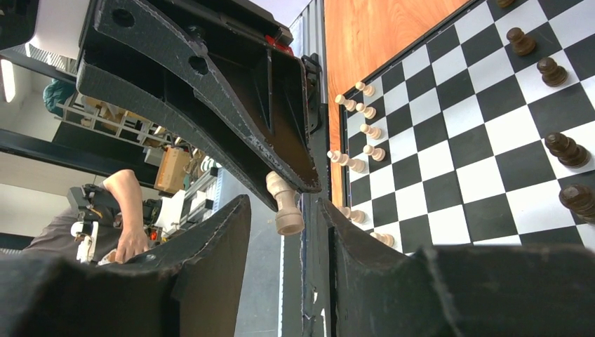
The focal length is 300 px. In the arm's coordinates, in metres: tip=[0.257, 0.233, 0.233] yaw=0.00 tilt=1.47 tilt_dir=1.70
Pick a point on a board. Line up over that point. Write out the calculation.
Board: pixel (465, 182)
Spot straight below the gripper: (282, 203)
Offset right in the image ≈ 0.014 m
Offset up in the image ≈ 0.070 m
Image right, in the arm's axes = (cos(yaw), sin(yaw)) = (cos(0.00), sin(0.00)) = (1.000, 0.000)
Image up, in the arm's axes = (-sin(yaw), cos(yaw)) = (0.000, 1.000)
Move = offset right * image right + offset up * image up = 0.014 * (1.000, 0.000) + 0.070 * (0.000, 1.000) = (0.014, 0.070) m
Goal = tip + move = (0.257, 0.233) + (0.014, 0.070) = (0.271, 0.303) m
Length of the move = sqrt(0.014^2 + 0.070^2) = 0.071 m
Lined up to begin with (within 0.02 m)? 0.071 >= 0.02, so no
